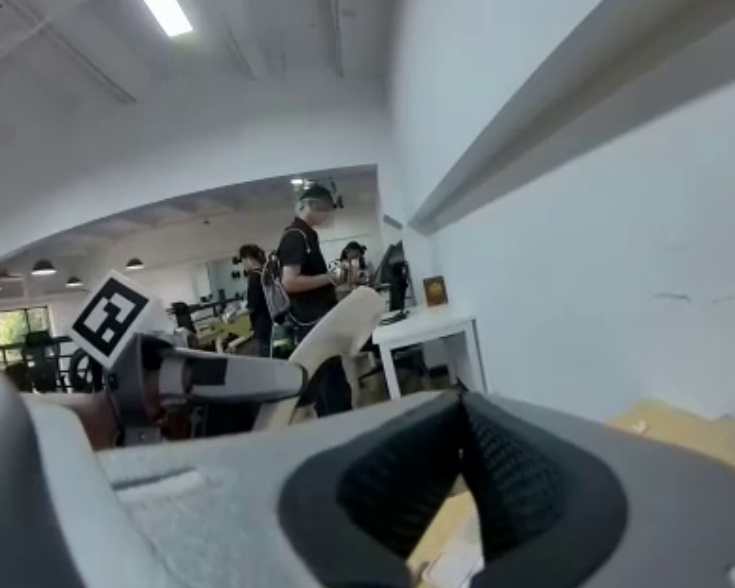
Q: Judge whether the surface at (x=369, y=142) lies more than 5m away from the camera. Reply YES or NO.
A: NO
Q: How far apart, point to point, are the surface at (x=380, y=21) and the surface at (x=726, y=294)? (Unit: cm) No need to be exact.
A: Roughly 298cm.
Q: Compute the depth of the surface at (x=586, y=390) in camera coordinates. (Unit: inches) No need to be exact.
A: 27in from the camera.
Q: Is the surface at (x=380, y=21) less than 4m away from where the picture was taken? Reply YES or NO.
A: YES
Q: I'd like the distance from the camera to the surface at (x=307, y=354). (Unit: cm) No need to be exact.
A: I'd say 23cm.
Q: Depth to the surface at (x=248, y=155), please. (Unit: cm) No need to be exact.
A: It's about 283cm away.
